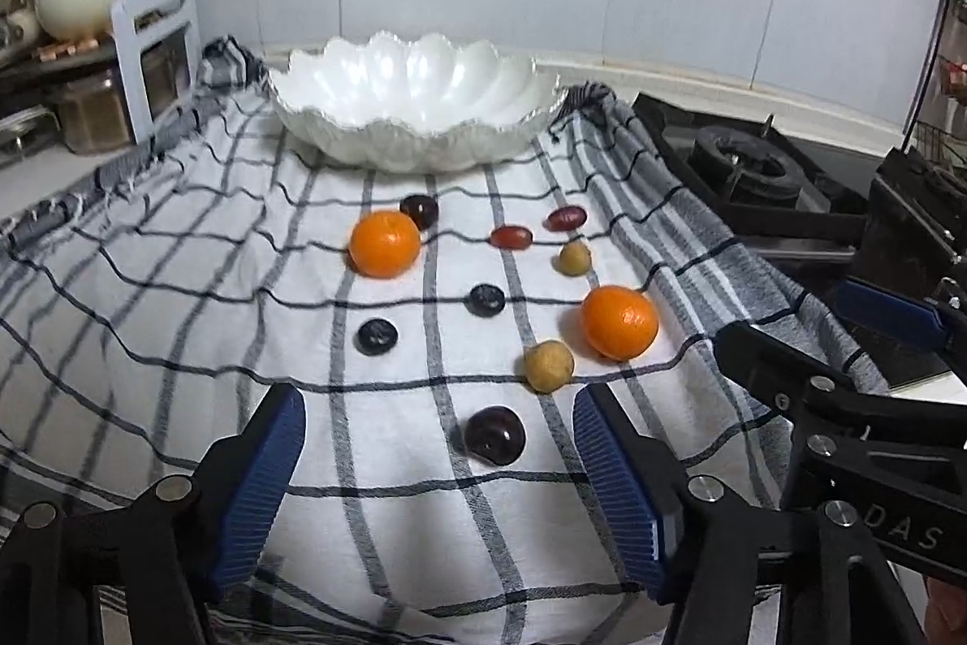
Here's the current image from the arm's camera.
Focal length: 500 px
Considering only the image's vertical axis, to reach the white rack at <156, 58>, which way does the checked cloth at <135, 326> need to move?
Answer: up
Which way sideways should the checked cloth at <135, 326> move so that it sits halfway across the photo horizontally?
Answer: right
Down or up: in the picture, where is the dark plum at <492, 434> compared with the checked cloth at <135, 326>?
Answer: down
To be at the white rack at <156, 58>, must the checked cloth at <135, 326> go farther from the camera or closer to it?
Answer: farther
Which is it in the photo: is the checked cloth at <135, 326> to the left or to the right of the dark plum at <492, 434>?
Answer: left
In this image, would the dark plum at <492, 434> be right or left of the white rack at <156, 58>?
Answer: right
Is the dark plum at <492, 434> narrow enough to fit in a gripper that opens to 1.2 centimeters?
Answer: no
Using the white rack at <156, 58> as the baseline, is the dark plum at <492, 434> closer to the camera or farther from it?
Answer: closer
